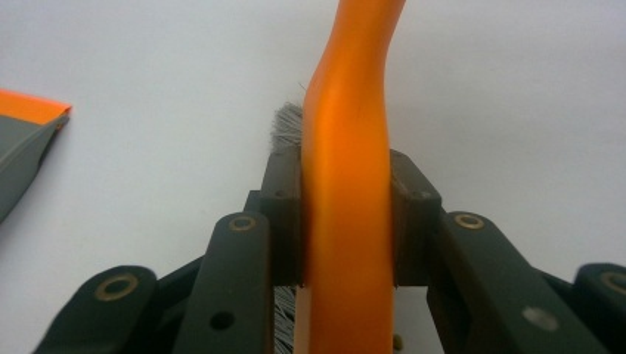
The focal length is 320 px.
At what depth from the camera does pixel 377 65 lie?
0.079 metres

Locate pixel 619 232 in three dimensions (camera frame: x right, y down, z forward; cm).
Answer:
(10.7, 1.9, 11.1)

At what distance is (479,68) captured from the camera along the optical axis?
0.448 ft

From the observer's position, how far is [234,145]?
155 millimetres

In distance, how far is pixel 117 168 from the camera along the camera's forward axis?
16.8 centimetres

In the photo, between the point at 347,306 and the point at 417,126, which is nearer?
the point at 347,306

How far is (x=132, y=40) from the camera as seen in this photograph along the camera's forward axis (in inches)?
7.40

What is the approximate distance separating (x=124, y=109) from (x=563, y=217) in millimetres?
210

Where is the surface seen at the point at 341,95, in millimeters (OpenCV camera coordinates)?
(7, -19, 76)

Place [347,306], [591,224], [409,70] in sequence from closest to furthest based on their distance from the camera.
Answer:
[347,306]
[591,224]
[409,70]

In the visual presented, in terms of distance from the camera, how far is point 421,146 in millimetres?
134

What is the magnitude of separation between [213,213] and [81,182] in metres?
0.082

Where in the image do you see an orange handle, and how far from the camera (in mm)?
[347, 133], 78 mm

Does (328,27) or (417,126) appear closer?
(417,126)

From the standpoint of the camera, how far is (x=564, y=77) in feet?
0.419

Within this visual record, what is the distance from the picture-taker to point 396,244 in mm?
79

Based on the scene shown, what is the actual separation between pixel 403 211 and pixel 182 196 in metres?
0.115

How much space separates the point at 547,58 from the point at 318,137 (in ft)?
0.379
